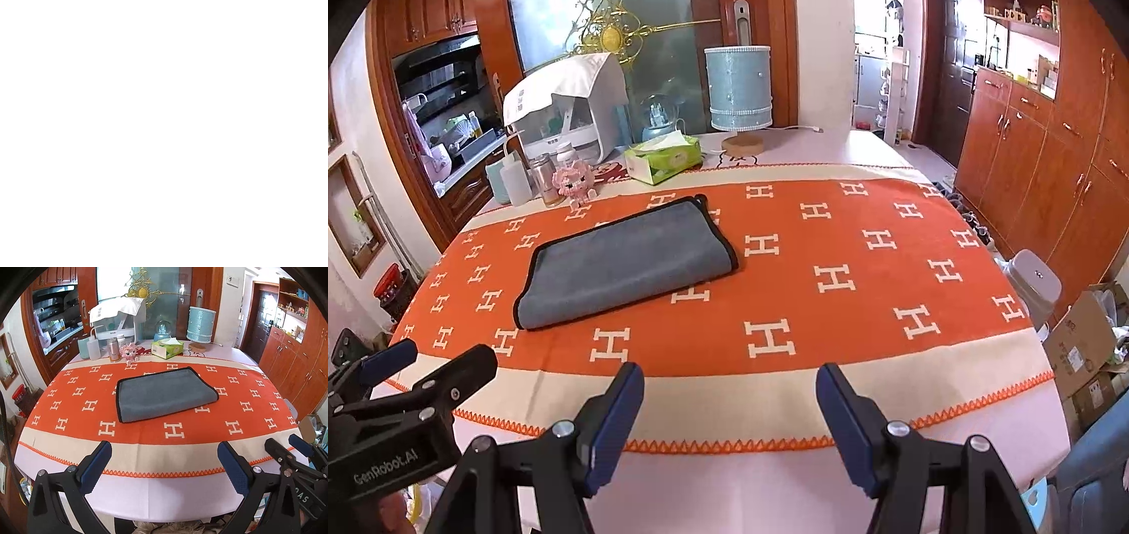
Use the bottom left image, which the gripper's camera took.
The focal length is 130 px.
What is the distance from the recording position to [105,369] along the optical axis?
1.619ft

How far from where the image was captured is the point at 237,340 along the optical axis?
2511 mm

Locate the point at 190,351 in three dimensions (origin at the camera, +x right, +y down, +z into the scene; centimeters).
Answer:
(14.8, -29.8, 62.8)

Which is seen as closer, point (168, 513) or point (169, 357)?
point (168, 513)

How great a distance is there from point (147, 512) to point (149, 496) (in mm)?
37

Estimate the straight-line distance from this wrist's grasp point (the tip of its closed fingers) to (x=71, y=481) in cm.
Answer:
9.8

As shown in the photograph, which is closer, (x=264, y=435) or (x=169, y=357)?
(x=264, y=435)

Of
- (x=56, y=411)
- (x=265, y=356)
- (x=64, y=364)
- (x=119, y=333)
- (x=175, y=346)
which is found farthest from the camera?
(x=265, y=356)

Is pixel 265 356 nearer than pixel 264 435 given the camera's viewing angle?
No

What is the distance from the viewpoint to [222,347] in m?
0.72

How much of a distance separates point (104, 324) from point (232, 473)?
80.6cm

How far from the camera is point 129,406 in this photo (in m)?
0.33

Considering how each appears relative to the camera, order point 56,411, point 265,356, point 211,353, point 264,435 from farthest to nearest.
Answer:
point 265,356
point 211,353
point 56,411
point 264,435

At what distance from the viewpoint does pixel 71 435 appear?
27.9 cm

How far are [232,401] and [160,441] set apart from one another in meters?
0.28

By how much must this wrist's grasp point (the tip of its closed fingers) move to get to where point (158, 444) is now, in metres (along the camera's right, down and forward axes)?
(-0.011, 0.054, 0.151)

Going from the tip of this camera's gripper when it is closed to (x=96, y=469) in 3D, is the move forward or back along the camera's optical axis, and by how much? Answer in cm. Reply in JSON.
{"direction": "back", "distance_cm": 5.3}

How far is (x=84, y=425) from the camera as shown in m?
0.30

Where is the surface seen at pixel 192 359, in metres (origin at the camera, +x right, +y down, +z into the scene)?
(0.137, -0.224, 0.562)

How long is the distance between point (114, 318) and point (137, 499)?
79.0cm

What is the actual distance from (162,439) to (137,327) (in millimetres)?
625

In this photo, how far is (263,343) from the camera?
6.286 feet

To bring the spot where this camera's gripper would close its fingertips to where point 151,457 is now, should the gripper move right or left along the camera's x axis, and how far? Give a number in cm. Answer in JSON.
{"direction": "left", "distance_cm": 2.5}

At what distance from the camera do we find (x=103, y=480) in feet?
0.71

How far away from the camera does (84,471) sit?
6.3 centimetres

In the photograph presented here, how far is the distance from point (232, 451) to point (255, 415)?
0.36 metres

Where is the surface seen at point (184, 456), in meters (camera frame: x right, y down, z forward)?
(0.048, 0.112, 0.264)
